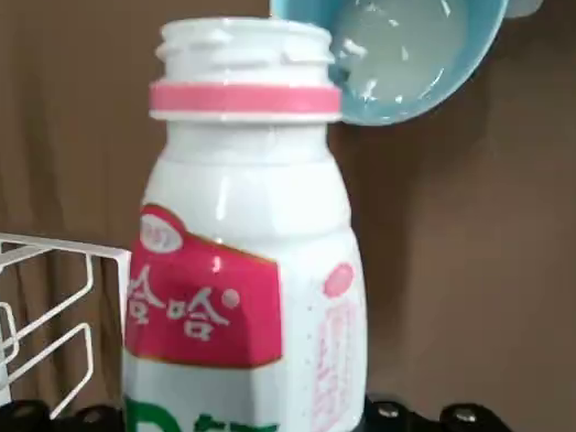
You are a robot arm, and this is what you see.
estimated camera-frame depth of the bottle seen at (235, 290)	7.7 cm
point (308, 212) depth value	8.4 cm
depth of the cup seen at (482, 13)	15.5 cm
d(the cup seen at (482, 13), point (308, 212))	12.1 cm
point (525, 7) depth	17.9 cm
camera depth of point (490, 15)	14.4 cm
